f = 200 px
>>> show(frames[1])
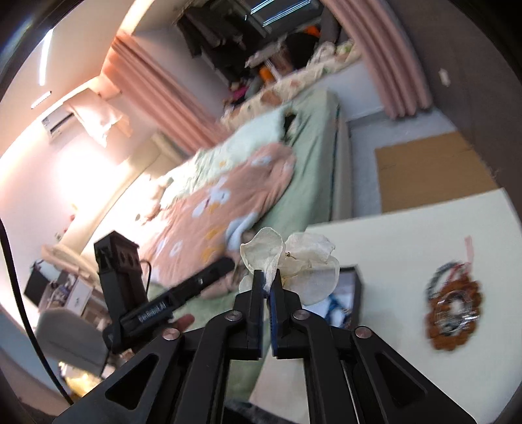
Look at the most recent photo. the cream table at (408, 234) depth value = 26.2 centimeters
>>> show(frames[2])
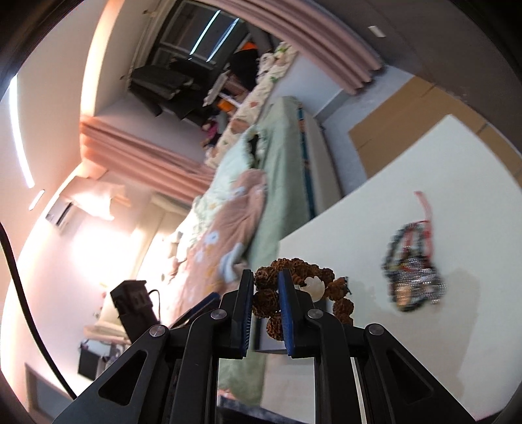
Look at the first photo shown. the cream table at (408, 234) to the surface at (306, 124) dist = 82.1 centimeters
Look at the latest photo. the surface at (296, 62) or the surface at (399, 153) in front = the surface at (399, 153)
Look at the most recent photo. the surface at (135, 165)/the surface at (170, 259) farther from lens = the surface at (135, 165)
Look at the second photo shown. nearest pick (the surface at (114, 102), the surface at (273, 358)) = the surface at (273, 358)
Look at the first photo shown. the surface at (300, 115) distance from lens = 94.9 centimeters
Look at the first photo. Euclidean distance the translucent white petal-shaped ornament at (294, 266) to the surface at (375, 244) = 22.9 centimeters
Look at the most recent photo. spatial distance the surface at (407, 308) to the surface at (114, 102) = 314.5 centimeters
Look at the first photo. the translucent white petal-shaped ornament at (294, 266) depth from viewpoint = 13.4 centimeters
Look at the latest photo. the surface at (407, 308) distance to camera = 16.6 centimeters
